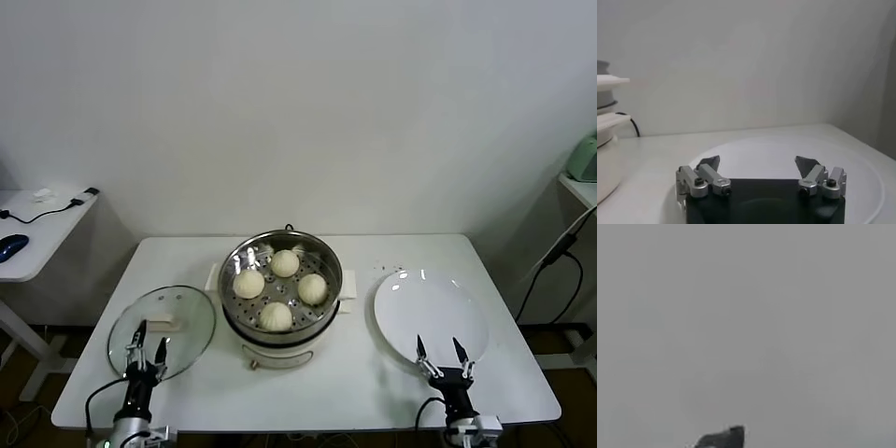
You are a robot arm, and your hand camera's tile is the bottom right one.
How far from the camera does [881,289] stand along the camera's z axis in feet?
2.034

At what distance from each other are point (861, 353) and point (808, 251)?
0.524 feet

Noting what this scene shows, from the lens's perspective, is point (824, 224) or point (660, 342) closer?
point (824, 224)

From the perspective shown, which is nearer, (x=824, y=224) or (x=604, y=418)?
(x=824, y=224)

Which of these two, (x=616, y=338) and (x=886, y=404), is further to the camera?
(x=616, y=338)

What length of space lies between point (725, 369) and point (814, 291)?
17.1 centimetres

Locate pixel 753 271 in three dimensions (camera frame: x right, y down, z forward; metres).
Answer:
(0.012, -0.089, 0.648)

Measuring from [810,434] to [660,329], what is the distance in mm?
264

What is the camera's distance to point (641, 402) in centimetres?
71.6

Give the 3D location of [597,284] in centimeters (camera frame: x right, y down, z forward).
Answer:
(-20.7, -7.4, 69.2)

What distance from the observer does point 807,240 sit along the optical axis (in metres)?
0.626

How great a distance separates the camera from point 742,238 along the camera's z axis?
64.2 centimetres

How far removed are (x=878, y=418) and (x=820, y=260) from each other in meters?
0.241

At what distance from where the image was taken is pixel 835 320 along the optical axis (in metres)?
0.640

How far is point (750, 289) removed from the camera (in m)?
0.654

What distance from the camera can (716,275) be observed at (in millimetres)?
659

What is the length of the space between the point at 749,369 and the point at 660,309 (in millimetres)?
152

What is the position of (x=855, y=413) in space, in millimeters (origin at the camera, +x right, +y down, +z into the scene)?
(158, 111, 658)

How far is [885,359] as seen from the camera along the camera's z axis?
63.6cm

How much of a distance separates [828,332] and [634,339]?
279mm

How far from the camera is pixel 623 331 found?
27.52 inches
